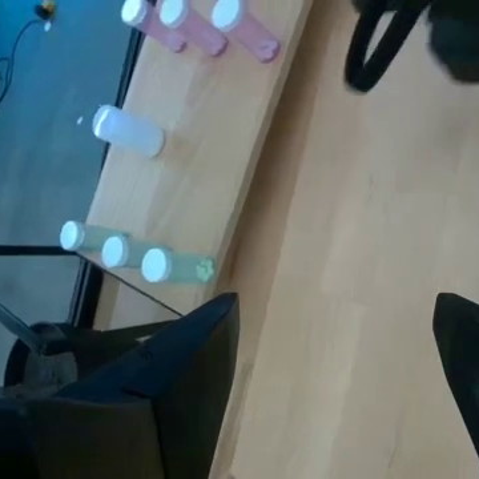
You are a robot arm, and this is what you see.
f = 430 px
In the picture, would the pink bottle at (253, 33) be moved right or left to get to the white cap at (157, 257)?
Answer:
left
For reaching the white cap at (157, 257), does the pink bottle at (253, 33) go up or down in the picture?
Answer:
down
